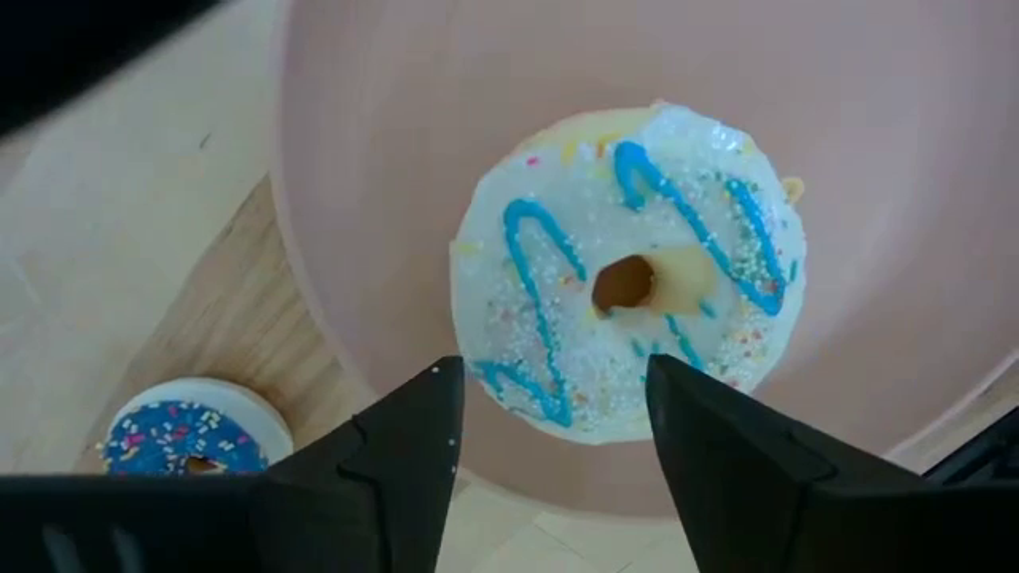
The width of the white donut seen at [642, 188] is 78 millimeters.
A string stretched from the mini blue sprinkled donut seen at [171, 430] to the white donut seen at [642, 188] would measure 138 millimeters.
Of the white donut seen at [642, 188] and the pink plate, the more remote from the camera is the pink plate.
